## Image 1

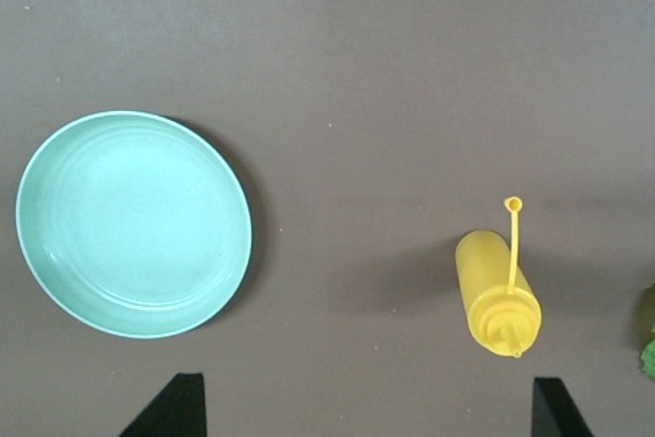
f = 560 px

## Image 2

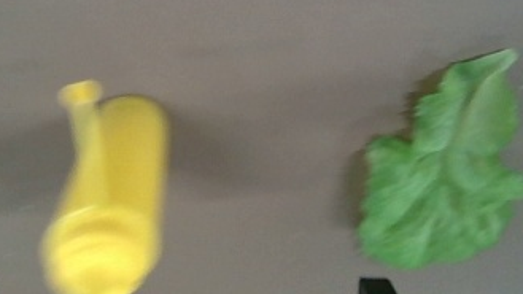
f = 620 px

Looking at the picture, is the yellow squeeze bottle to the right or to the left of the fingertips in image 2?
left
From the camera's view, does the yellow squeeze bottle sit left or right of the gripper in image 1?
right
